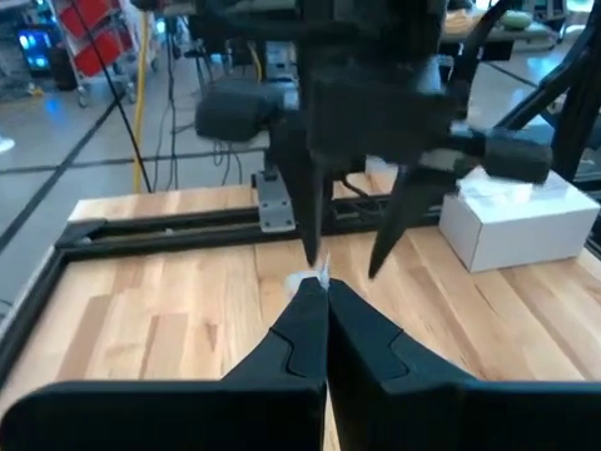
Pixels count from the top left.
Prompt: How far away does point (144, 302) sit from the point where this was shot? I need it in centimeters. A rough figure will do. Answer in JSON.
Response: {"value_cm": 50}

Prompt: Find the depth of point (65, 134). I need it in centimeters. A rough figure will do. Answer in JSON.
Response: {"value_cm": 297}

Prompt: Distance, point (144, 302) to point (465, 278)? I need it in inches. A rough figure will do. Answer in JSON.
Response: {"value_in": 16}

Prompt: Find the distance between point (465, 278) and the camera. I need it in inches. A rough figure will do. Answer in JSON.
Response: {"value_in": 21}

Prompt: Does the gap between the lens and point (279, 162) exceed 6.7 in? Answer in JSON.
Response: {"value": true}

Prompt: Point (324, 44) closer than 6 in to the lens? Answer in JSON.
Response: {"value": false}

